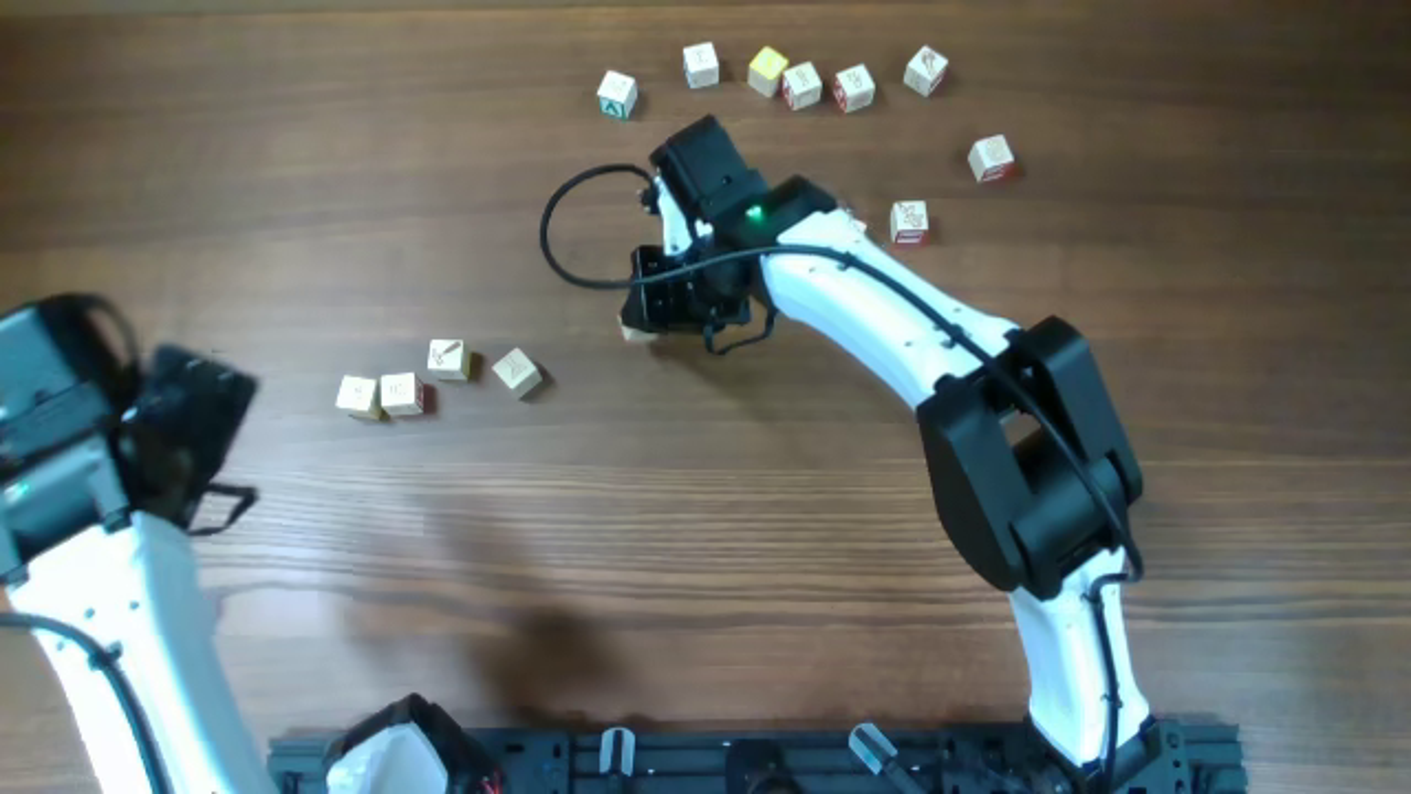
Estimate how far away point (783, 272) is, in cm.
62.8
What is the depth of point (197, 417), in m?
0.636
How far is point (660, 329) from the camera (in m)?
0.819
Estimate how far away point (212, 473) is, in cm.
63.9
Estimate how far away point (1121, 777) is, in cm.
68.1
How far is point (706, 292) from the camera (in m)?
0.775
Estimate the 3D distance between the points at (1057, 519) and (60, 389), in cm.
51.1
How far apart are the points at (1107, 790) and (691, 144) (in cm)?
52.6
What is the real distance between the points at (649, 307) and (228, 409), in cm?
31.3
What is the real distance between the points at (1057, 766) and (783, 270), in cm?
39.3
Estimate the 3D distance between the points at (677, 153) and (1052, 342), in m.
0.318
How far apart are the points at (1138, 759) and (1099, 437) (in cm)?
29.0
